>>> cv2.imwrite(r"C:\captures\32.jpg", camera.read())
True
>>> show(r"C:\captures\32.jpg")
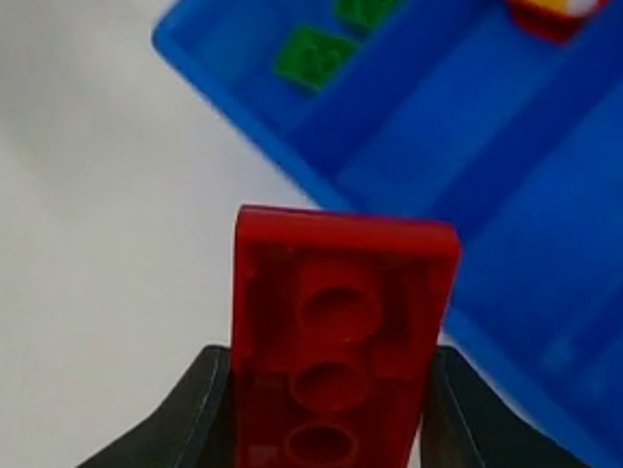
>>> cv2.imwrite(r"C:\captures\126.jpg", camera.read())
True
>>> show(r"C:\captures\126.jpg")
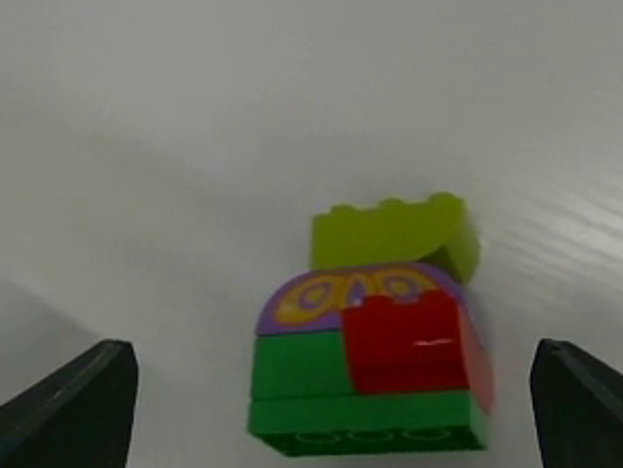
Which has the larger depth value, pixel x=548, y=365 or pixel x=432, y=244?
Pixel x=432, y=244
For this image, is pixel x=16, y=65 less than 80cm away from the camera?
Yes
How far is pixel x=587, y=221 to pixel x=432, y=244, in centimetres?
5.4cm
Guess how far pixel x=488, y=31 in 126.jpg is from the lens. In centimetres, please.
27.7cm
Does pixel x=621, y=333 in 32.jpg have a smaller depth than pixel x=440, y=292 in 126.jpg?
No
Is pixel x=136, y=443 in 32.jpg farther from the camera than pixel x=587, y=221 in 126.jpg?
No
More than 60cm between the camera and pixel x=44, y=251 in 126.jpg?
No
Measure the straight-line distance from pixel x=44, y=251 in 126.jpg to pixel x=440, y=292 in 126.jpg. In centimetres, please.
16.9cm
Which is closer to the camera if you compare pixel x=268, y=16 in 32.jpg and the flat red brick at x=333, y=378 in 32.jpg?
The flat red brick at x=333, y=378 in 32.jpg
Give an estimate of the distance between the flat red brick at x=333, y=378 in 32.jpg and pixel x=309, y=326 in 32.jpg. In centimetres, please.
1.4cm
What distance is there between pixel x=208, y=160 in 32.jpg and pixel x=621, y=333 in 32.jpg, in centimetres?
25.2cm
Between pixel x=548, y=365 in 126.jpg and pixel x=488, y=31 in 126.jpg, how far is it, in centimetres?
16.4cm
